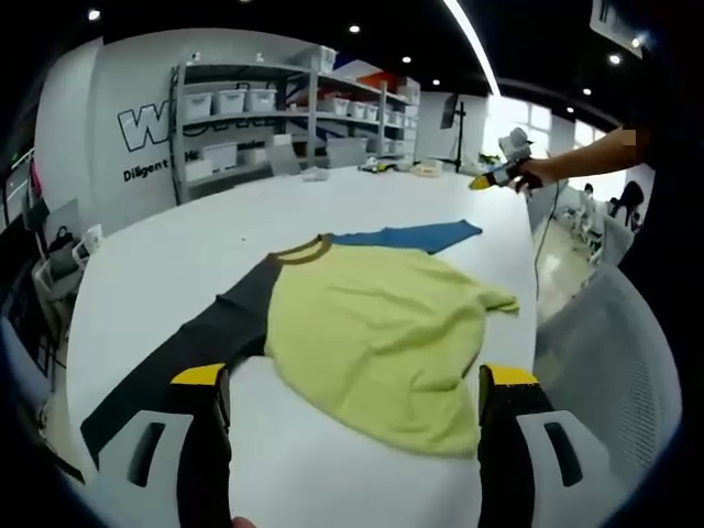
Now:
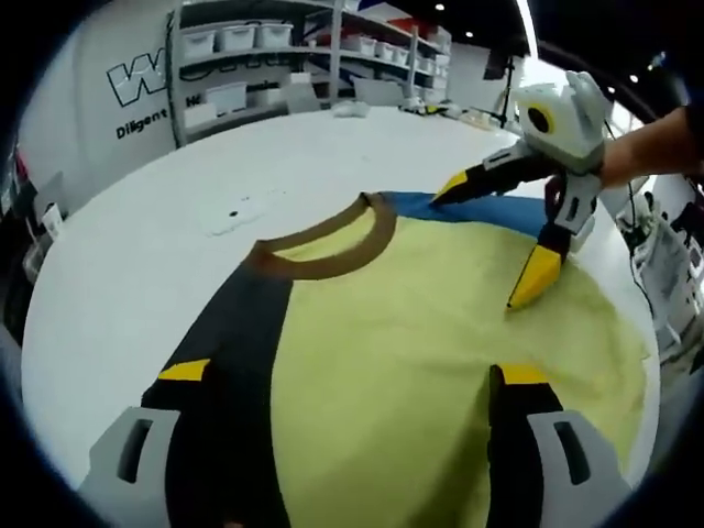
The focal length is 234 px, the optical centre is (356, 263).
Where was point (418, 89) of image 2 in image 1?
[388, 142]
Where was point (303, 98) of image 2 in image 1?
[283, 159]
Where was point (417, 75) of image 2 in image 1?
[387, 129]
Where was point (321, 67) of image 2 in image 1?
[301, 127]
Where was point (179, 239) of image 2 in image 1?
[217, 249]
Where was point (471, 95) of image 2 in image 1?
[438, 141]
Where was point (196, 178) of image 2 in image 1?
[216, 223]
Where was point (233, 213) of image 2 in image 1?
[243, 239]
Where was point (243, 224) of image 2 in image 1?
[248, 243]
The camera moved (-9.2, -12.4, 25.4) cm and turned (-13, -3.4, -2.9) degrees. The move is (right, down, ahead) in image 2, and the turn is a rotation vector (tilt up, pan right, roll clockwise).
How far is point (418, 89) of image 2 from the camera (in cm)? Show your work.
In image 1: (388, 142)
Lens distortion: too large to triangulate
Depth ≈ 299.6 cm
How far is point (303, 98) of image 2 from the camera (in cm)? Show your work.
In image 1: (283, 159)
Lens distortion: too large to triangulate
Depth ≈ 162.3 cm
